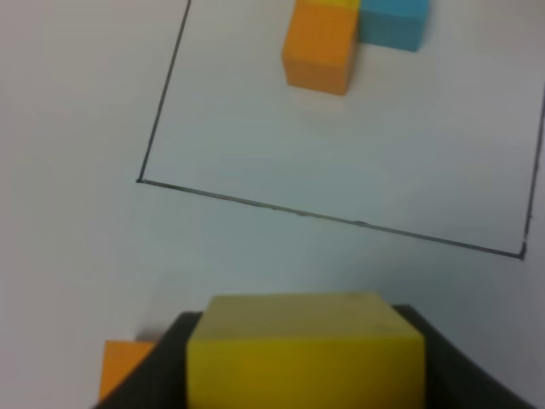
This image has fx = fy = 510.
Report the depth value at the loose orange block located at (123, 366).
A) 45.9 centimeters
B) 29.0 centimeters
B
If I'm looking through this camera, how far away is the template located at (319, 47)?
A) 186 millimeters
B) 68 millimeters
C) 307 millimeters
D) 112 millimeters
C
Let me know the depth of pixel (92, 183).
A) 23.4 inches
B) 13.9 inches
B
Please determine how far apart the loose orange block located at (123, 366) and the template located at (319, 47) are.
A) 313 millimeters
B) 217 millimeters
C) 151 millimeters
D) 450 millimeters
B
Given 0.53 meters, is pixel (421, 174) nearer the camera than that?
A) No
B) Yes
B
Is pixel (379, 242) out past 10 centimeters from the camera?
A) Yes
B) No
A
